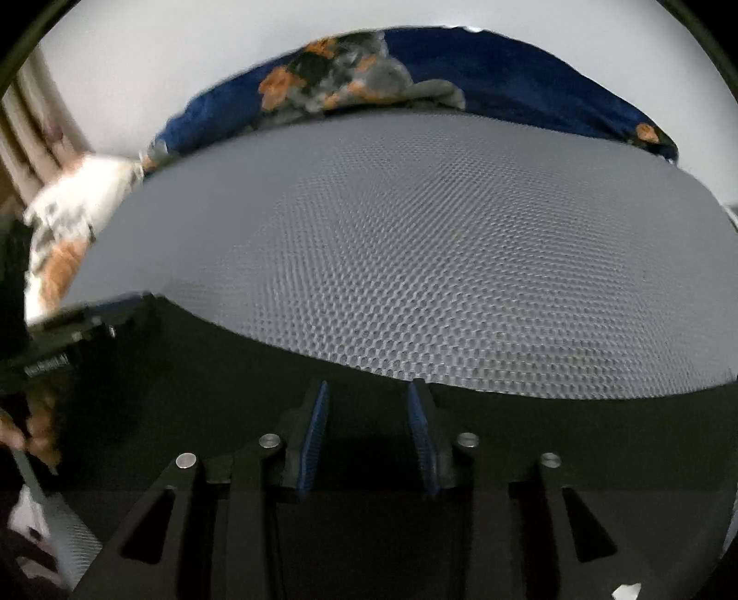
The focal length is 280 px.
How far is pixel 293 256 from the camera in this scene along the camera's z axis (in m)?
0.201

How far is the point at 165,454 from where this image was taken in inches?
5.05

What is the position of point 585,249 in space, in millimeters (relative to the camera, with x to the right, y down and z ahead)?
(156, -46, 156)

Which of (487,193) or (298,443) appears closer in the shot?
(298,443)

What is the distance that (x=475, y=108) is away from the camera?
261 mm

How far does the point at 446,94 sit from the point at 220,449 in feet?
1.319

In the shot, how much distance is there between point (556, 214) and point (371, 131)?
22.5cm

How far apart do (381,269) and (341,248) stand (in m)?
0.036

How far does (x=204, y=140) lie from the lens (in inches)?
14.96

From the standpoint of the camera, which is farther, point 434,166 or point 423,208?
point 434,166

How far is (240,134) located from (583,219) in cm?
50.0

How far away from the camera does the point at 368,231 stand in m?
0.198

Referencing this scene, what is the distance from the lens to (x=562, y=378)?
0.402ft

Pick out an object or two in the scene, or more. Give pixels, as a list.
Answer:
- white spotted pillow (69, 222)

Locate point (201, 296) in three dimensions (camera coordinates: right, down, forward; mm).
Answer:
(-135, -14, 202)

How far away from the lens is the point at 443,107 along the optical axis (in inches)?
11.23

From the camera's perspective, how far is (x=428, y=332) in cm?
15.2

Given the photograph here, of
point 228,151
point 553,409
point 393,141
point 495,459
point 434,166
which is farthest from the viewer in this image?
point 228,151
